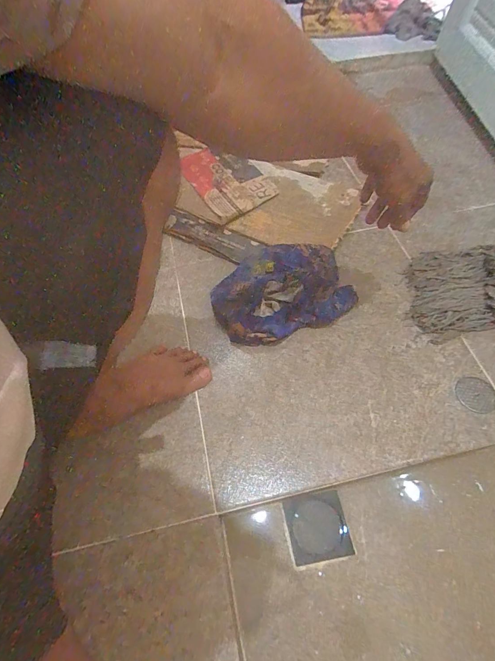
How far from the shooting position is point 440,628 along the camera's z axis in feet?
1.553

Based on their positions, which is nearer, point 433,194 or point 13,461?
point 13,461

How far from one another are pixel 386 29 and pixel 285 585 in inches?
78.84

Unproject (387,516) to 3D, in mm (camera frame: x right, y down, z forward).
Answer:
(236, 315, 551)

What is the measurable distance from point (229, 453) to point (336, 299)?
1.124 feet

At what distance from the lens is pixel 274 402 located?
1.876 ft

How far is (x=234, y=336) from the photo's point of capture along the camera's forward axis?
24.79 inches

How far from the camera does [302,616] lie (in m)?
0.483

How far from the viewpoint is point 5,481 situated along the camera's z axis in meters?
0.220

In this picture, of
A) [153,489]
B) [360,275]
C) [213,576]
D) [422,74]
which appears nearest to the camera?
[213,576]

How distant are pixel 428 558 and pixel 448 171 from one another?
929 mm

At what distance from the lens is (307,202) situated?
0.825m

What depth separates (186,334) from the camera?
65.2 centimetres

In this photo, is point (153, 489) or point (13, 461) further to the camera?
point (153, 489)

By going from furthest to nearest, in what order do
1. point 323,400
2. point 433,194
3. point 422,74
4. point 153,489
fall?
1. point 422,74
2. point 433,194
3. point 323,400
4. point 153,489

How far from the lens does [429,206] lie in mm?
879

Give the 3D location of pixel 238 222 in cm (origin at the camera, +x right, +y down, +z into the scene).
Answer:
(-2.2, -25.3, 78.3)

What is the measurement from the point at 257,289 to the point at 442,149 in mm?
729

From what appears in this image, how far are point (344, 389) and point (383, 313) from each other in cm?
19.1

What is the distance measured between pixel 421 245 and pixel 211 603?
0.786 m

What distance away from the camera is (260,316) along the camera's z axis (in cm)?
62.9

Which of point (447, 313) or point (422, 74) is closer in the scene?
point (447, 313)

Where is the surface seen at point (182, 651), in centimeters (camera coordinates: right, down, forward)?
(-8.2, 40.7, 40.1)
